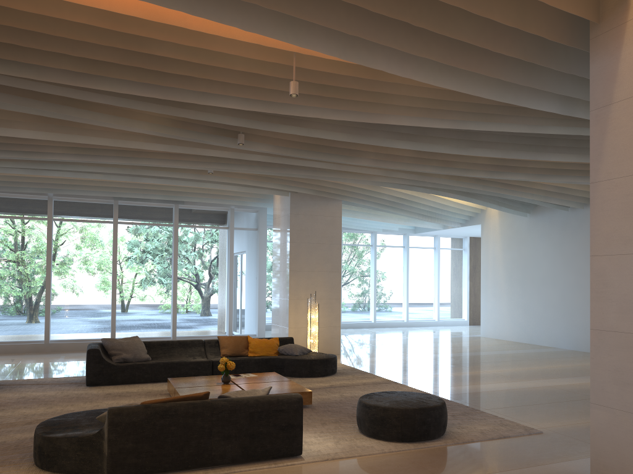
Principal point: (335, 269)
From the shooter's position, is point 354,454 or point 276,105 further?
point 276,105

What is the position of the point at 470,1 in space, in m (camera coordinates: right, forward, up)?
(1.05, 4.27, 2.08)

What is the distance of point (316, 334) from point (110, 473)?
268 inches

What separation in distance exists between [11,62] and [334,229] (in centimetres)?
802

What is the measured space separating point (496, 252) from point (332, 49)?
1292 cm

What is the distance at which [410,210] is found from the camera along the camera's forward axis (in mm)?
14801

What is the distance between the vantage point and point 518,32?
4.95 m

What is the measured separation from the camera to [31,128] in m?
7.20

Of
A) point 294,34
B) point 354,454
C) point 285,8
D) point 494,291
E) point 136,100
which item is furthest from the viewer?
point 494,291

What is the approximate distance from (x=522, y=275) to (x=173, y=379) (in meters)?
10.9

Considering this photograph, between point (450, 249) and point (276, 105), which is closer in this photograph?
point (276, 105)

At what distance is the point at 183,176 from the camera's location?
9.99 metres

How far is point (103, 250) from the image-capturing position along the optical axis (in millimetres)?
12945

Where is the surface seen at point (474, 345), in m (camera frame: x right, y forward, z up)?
(3.66, 14.43, -2.04)

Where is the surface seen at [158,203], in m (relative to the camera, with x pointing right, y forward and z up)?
(-4.31, 13.37, 1.58)

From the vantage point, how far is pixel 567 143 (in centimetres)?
805

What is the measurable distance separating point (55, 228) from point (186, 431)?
976 centimetres

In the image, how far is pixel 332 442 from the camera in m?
5.52

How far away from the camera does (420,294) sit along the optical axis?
20960 millimetres

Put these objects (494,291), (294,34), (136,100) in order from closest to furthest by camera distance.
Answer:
(294,34)
(136,100)
(494,291)

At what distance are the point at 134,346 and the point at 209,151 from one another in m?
3.43

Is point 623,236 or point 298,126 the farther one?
point 298,126

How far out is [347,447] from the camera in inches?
211
